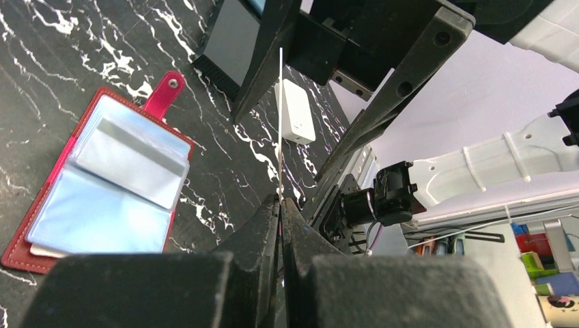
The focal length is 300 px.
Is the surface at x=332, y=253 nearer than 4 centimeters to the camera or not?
no

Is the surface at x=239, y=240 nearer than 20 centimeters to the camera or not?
yes

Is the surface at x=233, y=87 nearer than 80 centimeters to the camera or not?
yes

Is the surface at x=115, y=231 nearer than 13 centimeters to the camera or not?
no

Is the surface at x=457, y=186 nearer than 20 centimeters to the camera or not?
no

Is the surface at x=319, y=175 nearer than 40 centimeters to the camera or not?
yes

